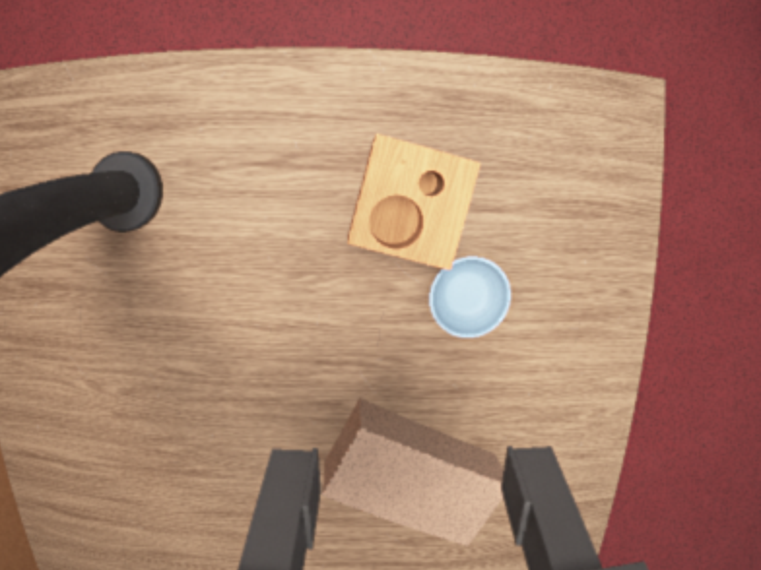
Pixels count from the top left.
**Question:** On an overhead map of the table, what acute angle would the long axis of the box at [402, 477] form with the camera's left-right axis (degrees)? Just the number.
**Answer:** 27

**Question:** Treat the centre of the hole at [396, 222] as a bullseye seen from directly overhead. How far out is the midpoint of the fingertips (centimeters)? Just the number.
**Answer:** 5.4

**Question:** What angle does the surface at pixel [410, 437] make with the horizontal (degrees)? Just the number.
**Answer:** 89

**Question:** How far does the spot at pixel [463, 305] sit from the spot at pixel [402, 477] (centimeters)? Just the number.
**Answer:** 20.2

